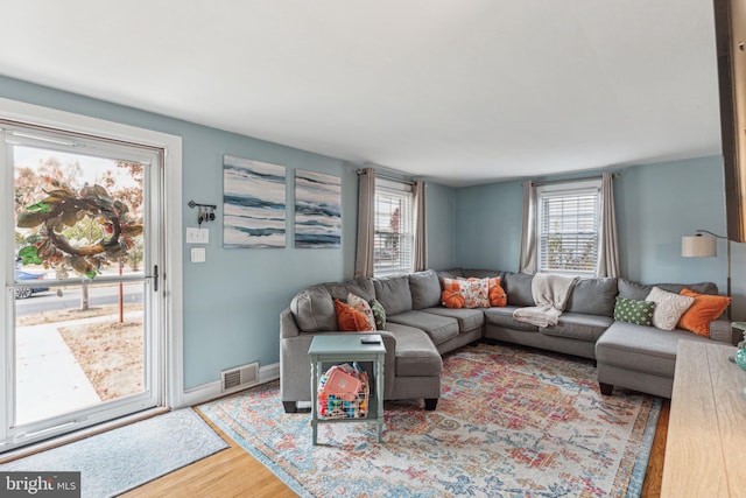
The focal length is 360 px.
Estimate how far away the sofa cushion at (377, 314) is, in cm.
337.3
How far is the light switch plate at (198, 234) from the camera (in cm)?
291.0
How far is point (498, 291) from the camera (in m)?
4.730
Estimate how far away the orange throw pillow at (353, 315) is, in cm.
302.9
